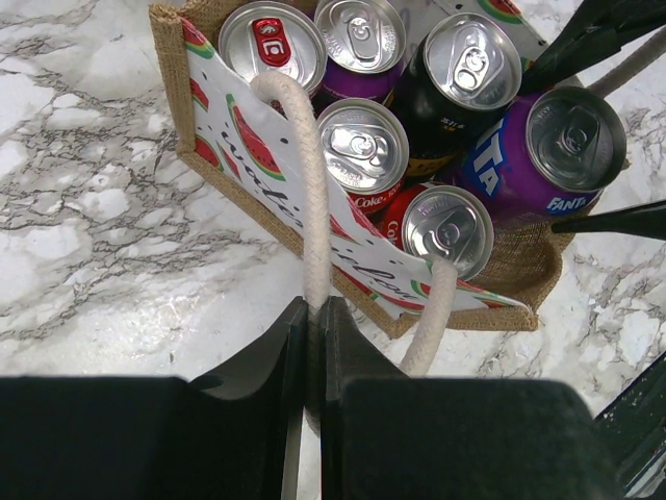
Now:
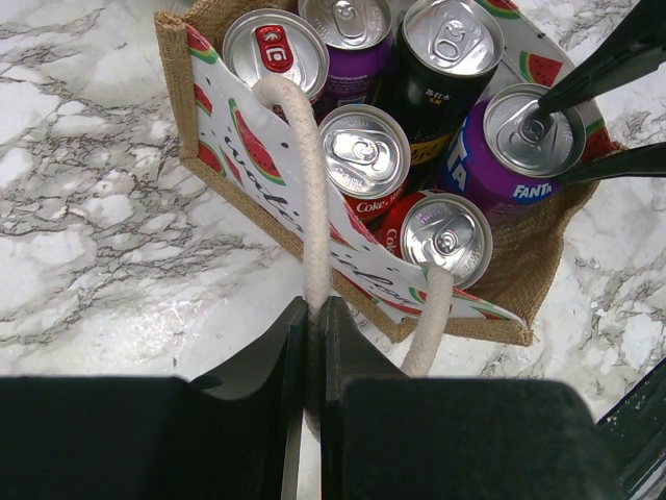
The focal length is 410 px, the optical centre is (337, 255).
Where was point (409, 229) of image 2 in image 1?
[410, 221]
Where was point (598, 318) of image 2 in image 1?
[596, 315]
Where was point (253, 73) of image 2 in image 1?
[250, 67]
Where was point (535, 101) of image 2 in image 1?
moved
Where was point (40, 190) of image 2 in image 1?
[34, 183]
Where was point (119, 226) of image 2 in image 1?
[115, 221]
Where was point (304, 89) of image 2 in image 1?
[302, 83]
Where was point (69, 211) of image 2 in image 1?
[64, 206]
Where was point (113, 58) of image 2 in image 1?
[109, 50]
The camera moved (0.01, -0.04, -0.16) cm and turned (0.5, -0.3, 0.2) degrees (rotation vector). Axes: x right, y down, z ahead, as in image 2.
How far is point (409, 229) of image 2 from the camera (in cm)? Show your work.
In image 1: (410, 221)
Lens distortion: small
Corrected for the turn = (410, 221) rotated by (-0.5, 0.3, -0.2) degrees = (412, 224)
Disparity in y = 224 - 229 = -5 px, too small to triangulate
Depth by eye ≈ 21.8 cm
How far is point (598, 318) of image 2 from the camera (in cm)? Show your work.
In image 1: (596, 315)
Lens distortion: small
Corrected for the turn = (596, 315) rotated by (-0.5, 0.3, -0.2) degrees = (600, 318)
Disparity in x = 600 - 598 = 2 px, too small to triangulate
Depth by eye ≈ 38.0 cm
